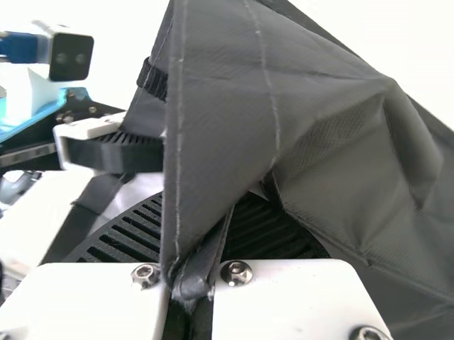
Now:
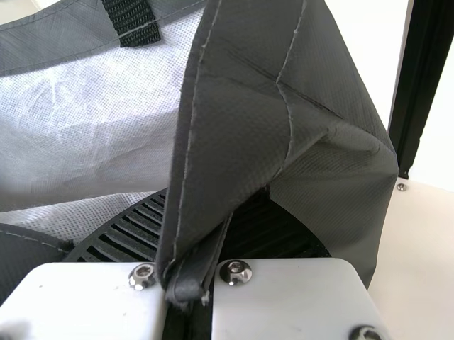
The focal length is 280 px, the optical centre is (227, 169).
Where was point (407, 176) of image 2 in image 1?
out of view
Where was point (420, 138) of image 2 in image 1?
out of view
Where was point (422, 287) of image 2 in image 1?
out of view
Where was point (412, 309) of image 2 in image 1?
out of view
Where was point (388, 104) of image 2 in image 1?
out of view
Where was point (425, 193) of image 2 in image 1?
out of view
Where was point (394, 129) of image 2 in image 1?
out of view
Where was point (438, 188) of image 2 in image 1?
out of view
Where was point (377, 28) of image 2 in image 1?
out of view
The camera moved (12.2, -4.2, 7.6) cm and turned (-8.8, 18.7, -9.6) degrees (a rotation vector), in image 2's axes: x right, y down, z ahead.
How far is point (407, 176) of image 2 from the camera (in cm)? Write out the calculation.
Same point in image 1: out of view, so can't triangulate
Depth by eye ≈ 43.5 cm
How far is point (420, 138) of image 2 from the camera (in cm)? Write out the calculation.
Same point in image 1: out of view, so can't triangulate
Depth by eye ≈ 37.2 cm
